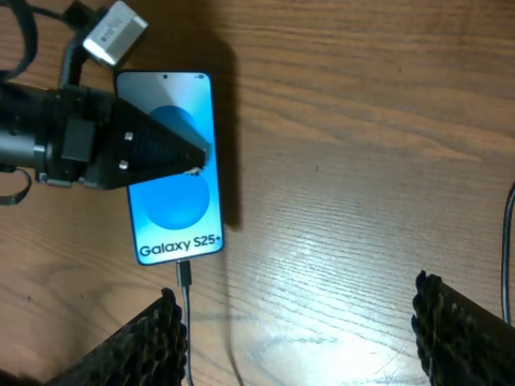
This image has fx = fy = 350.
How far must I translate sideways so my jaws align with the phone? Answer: 0.09m to the left, roughly.
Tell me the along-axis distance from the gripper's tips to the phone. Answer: Still 0.19m.
